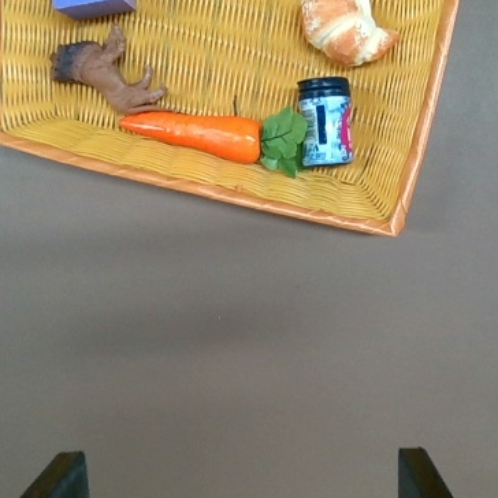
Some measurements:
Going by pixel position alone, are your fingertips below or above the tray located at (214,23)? below
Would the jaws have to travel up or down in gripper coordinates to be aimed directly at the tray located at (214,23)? up
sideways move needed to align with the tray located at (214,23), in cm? 4.8cm to the left
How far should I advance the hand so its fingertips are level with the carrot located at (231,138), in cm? 35.0cm
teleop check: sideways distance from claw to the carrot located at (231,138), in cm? 3.1cm to the left
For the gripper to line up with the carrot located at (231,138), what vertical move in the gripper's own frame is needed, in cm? 13.8cm up
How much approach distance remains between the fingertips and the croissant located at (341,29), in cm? 32.2cm
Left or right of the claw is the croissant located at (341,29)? right
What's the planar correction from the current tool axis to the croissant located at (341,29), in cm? 6.7cm to the right, then 22.8cm up
